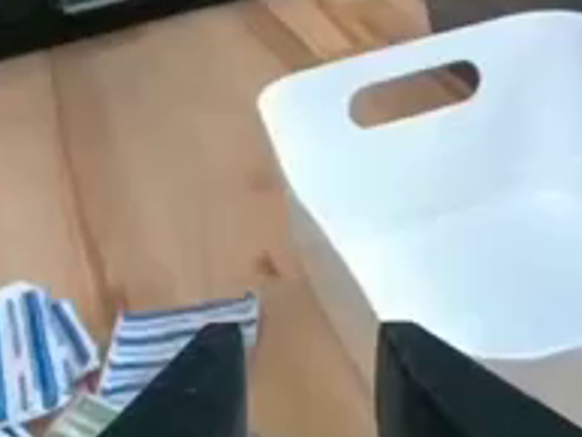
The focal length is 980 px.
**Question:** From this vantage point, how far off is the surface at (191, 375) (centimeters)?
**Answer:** roughly 9cm

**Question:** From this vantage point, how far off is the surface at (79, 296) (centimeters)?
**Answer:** roughly 43cm

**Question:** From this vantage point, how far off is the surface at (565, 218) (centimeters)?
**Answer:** roughly 42cm

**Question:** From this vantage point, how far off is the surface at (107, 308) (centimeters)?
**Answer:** roughly 42cm

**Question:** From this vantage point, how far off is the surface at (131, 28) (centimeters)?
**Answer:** roughly 73cm

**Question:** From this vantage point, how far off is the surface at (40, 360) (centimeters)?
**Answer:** roughly 38cm

